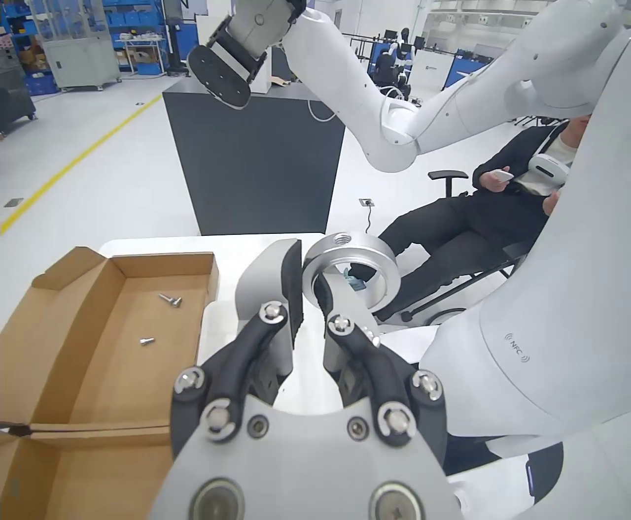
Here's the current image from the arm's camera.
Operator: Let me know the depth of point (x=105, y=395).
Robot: 0.360 metres
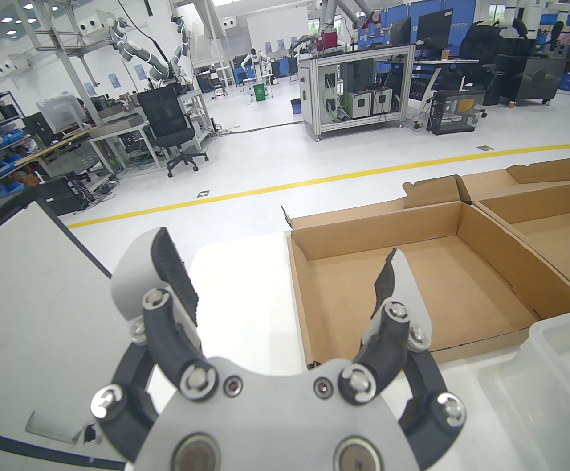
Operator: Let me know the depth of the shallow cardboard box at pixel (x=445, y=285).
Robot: 0.315 metres
